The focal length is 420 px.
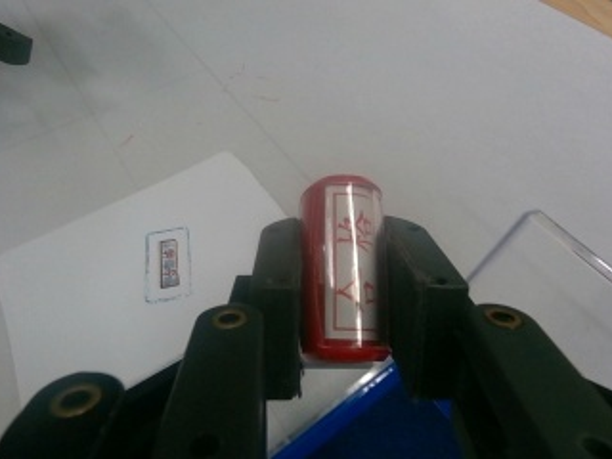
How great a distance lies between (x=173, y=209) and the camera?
245 mm

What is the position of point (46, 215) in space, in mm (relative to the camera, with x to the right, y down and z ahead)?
(-154, -9, 245)

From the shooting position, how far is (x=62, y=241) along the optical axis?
0.761 ft

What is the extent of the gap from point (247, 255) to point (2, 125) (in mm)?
208

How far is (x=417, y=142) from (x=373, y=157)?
0.034m

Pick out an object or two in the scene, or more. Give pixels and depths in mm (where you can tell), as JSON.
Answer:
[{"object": "red cylindrical stamp", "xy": [341, 266], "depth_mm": 92}, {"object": "blue box", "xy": [358, 421], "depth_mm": 171}, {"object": "clear plastic lid", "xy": [568, 287]}]

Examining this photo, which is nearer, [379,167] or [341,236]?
[341,236]

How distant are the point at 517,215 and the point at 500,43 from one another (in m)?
0.181

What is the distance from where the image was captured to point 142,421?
63mm

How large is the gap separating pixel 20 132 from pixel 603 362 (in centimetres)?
37.3

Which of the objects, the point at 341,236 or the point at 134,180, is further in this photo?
the point at 134,180

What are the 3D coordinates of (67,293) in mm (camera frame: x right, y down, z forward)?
(-124, 33, 215)

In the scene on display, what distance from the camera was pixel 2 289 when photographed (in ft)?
0.711

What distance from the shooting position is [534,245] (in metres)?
0.236

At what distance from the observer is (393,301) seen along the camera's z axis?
0.089m

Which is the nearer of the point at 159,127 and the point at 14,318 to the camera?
the point at 14,318

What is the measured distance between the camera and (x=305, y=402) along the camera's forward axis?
18.8 centimetres

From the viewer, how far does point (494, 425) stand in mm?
61
